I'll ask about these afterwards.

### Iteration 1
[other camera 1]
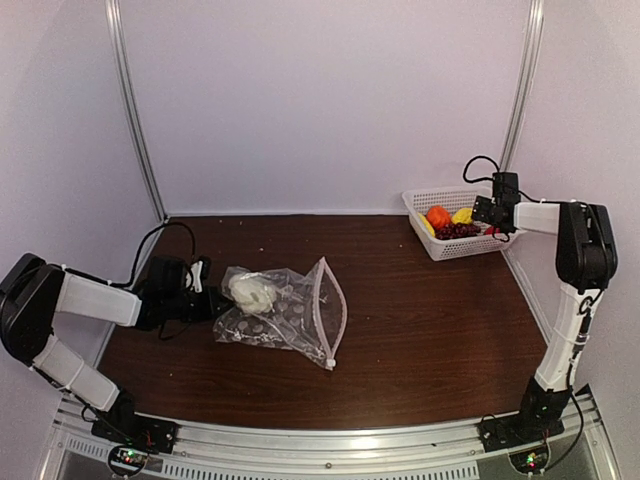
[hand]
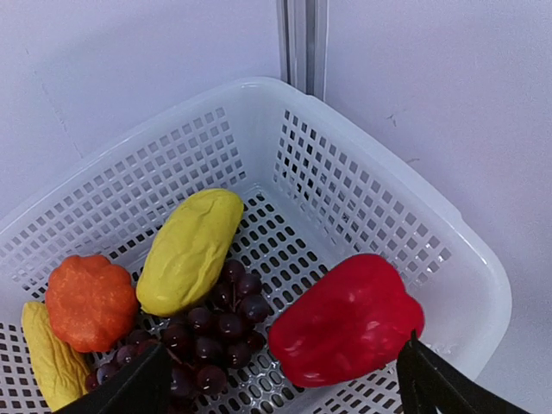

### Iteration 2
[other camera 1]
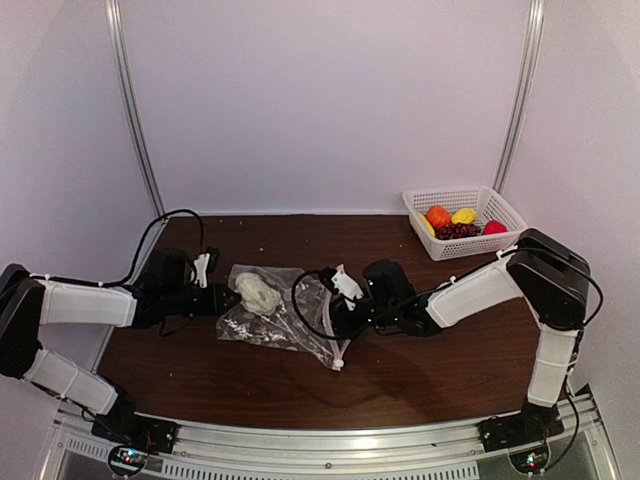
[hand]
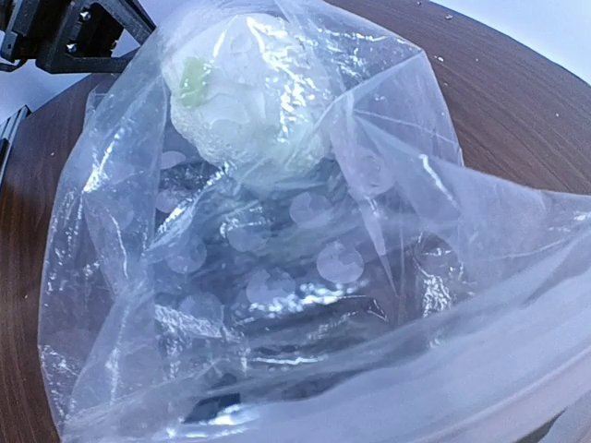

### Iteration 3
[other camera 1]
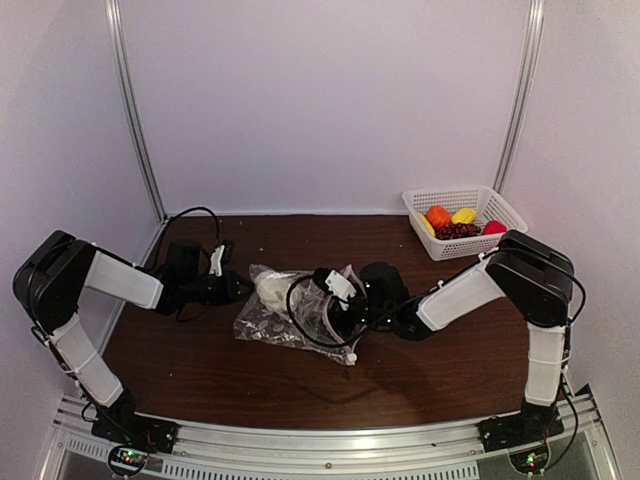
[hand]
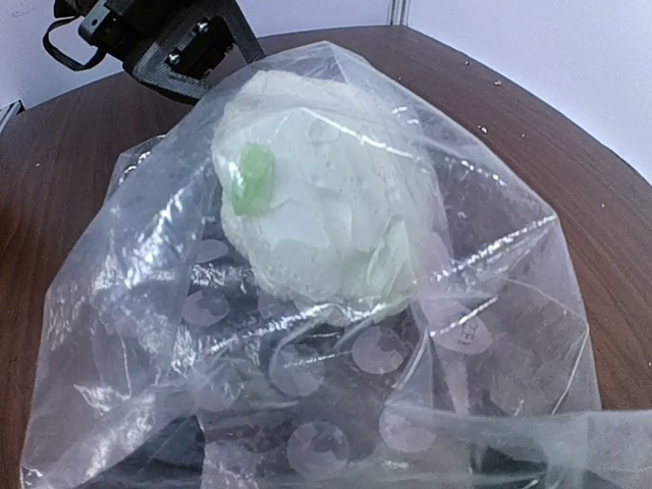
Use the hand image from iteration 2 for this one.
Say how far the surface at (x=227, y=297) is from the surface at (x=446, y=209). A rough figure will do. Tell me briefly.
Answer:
Estimated: 15cm.
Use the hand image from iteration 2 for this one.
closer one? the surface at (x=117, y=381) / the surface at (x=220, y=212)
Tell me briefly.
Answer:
Pretty sure it's the surface at (x=117, y=381).
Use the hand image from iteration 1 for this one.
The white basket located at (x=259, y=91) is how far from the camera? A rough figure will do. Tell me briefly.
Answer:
23cm from the camera.
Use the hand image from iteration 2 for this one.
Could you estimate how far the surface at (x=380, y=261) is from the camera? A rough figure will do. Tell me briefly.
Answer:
Roughly 18cm.
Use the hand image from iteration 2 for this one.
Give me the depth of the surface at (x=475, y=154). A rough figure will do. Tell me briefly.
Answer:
20cm or so.
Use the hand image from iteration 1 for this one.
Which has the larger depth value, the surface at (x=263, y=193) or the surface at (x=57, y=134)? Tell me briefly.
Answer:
I think the surface at (x=263, y=193).
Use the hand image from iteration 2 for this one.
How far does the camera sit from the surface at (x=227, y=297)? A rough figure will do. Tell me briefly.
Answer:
That's 17cm.
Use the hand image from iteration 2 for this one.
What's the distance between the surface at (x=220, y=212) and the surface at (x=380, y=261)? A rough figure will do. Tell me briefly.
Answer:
10cm
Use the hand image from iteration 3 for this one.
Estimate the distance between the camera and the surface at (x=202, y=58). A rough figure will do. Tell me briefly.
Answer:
It's roughly 16cm from the lens.
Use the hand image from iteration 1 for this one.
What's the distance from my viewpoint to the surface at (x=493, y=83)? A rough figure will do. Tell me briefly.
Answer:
About 11cm.
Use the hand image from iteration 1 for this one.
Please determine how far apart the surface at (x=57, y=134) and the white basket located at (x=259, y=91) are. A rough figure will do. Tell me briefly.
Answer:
It comes to 17cm.
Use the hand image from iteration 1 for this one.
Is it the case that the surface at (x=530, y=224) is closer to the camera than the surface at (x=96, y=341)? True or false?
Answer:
True
